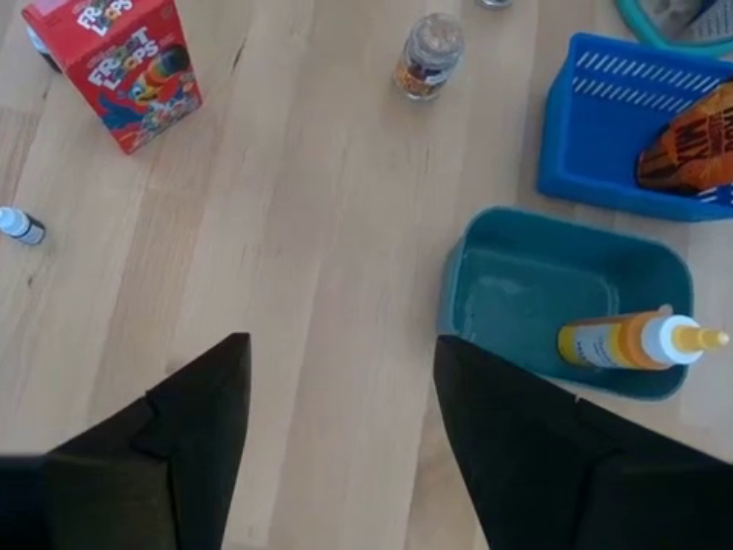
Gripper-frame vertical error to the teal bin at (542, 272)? 0.076 m down
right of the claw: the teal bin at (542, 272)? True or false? True
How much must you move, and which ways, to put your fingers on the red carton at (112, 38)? 0.114 m to the left, 0.080 m up, 0.200 m forward
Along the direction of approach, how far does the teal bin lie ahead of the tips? ~0.256 m
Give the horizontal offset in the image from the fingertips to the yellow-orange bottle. 0.188 m to the right
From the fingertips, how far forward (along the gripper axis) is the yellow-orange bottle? ~0.153 m
